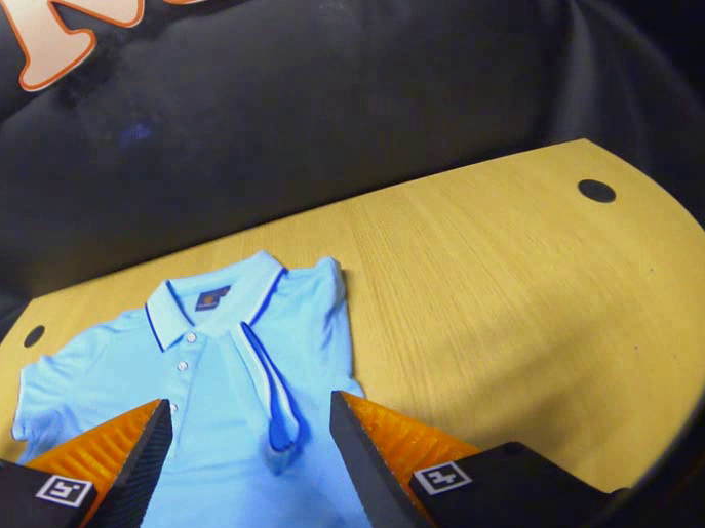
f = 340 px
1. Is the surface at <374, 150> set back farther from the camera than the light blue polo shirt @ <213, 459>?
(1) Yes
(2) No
1
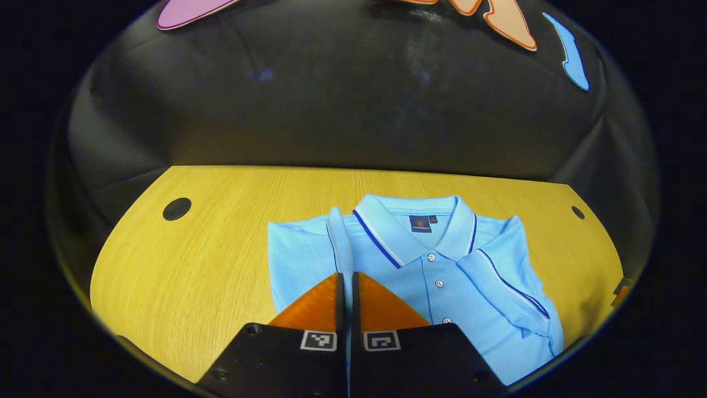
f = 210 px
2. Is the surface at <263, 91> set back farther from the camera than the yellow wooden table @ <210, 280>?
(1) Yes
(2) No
1
